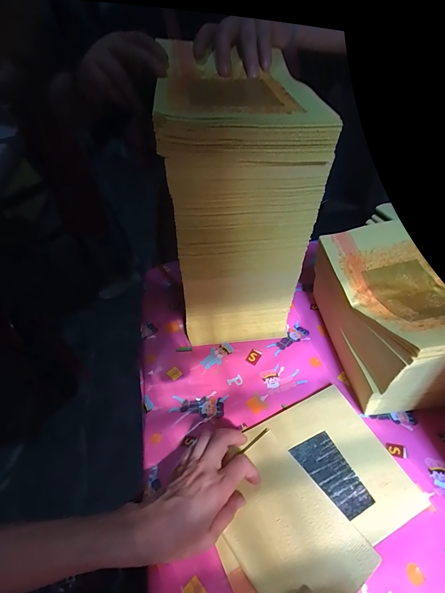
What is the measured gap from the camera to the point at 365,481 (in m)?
0.365

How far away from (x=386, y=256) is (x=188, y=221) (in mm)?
289

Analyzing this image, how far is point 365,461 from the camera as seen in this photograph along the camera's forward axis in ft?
1.237

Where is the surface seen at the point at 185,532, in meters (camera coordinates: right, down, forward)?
(-0.033, 0.214, 0.283)

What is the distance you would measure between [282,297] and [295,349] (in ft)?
0.332

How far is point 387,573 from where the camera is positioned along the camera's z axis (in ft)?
1.021

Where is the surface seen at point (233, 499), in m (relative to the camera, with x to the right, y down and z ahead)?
(0.012, 0.219, 0.337)

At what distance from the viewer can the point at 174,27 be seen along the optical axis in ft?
1.881

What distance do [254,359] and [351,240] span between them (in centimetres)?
22.7

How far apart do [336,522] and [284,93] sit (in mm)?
453

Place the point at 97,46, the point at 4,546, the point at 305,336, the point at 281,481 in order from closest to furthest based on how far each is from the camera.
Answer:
the point at 4,546 < the point at 281,481 < the point at 97,46 < the point at 305,336

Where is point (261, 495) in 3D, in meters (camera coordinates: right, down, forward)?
(0.043, 0.225, 0.352)

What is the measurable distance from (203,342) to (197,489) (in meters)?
0.234

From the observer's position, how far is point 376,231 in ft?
1.477

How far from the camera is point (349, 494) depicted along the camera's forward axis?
35.5 centimetres

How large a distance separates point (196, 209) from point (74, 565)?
0.339m

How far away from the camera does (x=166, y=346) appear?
20.22 inches

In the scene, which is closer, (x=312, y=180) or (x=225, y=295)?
(x=312, y=180)

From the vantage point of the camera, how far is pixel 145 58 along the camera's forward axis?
1.486ft

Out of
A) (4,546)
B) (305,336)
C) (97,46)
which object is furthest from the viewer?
(305,336)

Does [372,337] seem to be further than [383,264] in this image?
No

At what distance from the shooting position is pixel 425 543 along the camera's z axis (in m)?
0.325

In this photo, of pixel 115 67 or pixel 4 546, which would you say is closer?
pixel 4 546
